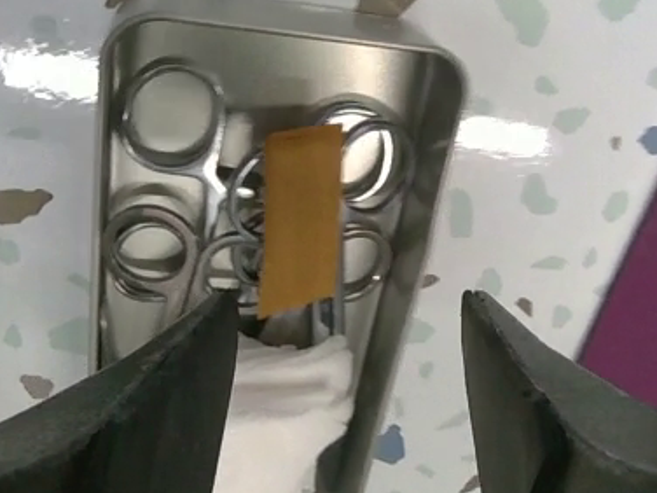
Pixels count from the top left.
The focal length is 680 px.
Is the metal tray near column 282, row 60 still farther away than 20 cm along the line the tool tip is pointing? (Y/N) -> N.
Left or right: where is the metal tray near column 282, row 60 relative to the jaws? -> From what I can see, left.
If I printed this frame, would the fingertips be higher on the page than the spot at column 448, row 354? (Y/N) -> Y.
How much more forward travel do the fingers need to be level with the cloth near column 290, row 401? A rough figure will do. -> That'd be 1 cm.
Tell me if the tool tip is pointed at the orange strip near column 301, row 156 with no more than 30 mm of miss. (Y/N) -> Y.
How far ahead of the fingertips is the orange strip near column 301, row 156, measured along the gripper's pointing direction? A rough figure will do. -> Roughly 4 cm.
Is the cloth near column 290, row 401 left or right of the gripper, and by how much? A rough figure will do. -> About 2 cm to the left, I think.
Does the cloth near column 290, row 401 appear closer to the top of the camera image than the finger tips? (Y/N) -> N.
